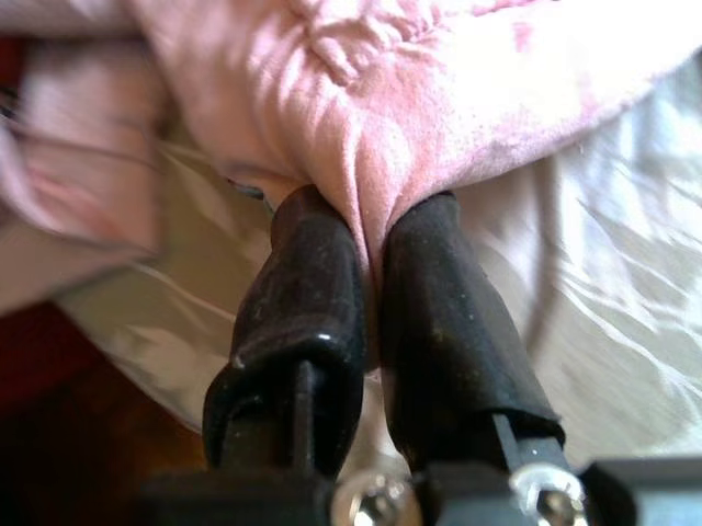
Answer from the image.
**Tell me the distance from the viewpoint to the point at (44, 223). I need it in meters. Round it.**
0.21 m.

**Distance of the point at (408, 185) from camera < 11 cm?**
Yes.

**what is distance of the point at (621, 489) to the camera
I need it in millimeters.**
51 mm.

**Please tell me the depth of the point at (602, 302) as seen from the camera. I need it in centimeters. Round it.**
20 cm.

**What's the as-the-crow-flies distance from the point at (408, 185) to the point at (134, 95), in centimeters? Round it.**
20 cm.

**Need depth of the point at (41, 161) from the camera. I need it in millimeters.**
206 mm.

